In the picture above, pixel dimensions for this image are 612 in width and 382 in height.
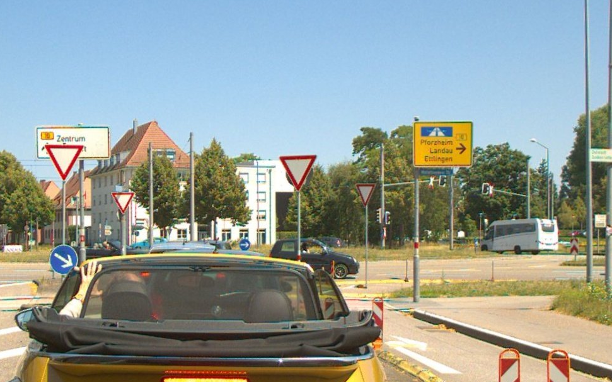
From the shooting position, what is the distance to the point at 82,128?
25.1 meters

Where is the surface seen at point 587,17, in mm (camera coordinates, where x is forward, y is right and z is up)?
(34217, 9017, 5342)

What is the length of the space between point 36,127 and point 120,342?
71.9 ft

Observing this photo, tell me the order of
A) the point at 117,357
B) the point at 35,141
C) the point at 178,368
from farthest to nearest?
1. the point at 35,141
2. the point at 117,357
3. the point at 178,368

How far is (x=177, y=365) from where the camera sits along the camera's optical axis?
11.1 ft

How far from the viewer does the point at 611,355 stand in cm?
1336

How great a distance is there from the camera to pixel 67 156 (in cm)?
2097

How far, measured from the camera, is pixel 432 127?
26.3 metres

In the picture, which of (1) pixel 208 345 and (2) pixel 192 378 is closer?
(2) pixel 192 378

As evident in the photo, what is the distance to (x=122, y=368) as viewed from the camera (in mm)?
3340

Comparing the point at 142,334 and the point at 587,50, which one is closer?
the point at 142,334

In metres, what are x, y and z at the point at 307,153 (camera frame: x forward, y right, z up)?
(21.78, 0.02, 0.76)

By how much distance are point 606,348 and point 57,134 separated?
601 inches

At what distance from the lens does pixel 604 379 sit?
12.0 metres

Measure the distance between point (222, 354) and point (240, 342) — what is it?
0.32 ft

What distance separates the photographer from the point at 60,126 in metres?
25.0

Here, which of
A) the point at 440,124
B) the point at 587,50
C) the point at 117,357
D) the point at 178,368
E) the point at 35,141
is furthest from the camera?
the point at 587,50

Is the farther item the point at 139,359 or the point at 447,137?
the point at 447,137

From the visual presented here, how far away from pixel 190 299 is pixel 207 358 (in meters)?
1.08

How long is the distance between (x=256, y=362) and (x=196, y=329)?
0.41 metres

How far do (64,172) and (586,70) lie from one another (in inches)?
771

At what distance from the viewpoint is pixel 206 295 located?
459 cm

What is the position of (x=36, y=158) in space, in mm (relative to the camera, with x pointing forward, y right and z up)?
(24330, -6554, 779)
